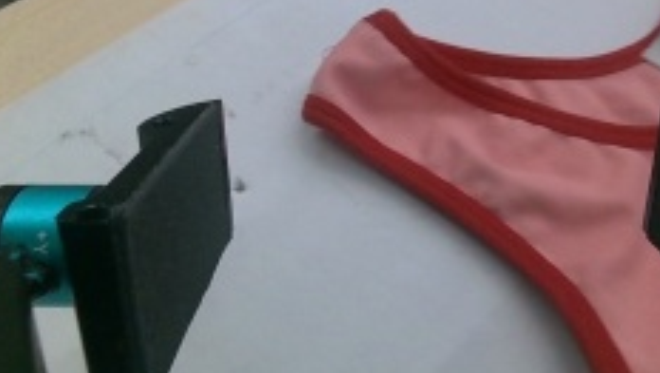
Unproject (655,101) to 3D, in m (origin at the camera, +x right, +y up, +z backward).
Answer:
(0.127, 0.033, -0.229)

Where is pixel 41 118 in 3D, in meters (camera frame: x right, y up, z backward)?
(-0.107, 0.026, -0.238)

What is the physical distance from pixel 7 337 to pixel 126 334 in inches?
0.61

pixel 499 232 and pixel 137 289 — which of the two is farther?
pixel 499 232

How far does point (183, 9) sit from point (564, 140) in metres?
0.168

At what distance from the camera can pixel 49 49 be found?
0.922 feet

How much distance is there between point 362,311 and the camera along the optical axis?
0.190 metres

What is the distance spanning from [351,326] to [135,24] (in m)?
0.179

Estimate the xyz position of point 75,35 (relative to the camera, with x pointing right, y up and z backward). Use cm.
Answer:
(-11.4, 6.9, -28.5)

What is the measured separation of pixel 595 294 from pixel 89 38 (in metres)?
0.235

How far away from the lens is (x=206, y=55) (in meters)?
0.252

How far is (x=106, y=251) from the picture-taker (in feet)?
0.235

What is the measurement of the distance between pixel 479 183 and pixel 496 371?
6.0cm

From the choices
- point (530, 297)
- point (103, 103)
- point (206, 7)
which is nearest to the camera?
point (530, 297)

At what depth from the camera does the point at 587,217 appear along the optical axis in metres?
0.200

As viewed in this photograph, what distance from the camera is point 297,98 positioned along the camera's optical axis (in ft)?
0.779

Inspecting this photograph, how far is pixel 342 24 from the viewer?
0.260 metres

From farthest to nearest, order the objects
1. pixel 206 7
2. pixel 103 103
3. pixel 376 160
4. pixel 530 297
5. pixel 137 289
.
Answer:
1. pixel 206 7
2. pixel 103 103
3. pixel 376 160
4. pixel 530 297
5. pixel 137 289

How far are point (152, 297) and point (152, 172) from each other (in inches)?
0.60

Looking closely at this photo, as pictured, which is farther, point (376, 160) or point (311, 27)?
point (311, 27)

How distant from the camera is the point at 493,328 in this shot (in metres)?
0.185

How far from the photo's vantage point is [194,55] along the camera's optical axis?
0.253 meters

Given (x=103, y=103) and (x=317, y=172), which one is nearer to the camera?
(x=317, y=172)
